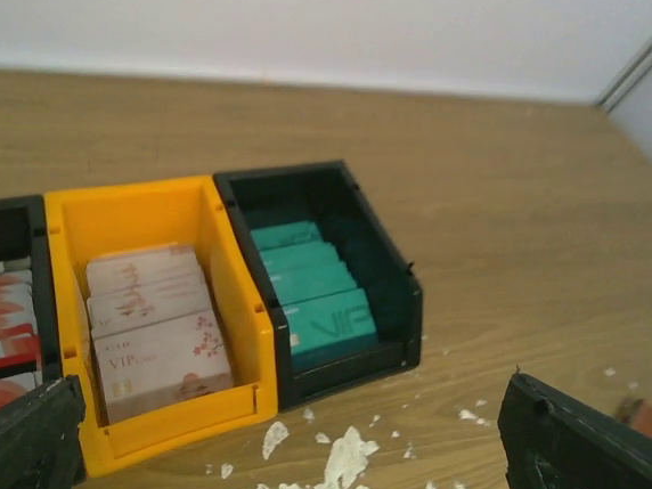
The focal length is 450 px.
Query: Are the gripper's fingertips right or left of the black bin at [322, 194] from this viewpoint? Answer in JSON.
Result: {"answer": "left"}
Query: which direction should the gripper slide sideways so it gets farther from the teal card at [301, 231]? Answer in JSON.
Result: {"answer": "left"}
